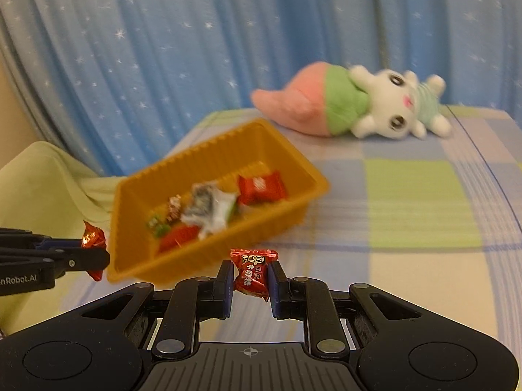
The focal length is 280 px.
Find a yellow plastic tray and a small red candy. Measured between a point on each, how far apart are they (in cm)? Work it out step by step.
Yellow plastic tray: pixel (254, 149), depth: about 44.9 cm
Small red candy: pixel (251, 263), depth: about 14.7 cm
Difference across the image: about 12.0 cm
Depth difference = 44.9 - 14.7 = 30.2 cm
Straight-line distance = sqrt(difference across the image^2 + depth difference^2) = sqrt(12.0^2 + 30.2^2) = 32.5 cm
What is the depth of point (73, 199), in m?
1.075
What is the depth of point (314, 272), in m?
0.291
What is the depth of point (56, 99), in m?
0.907
